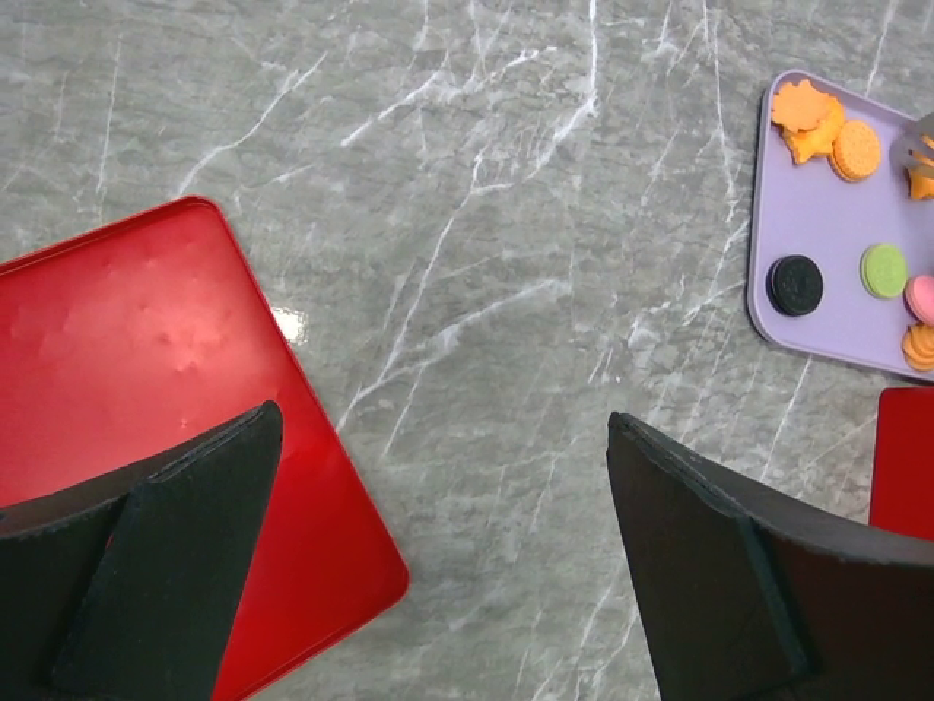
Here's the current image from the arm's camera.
- end effector approach distance the lilac tray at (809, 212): 293mm
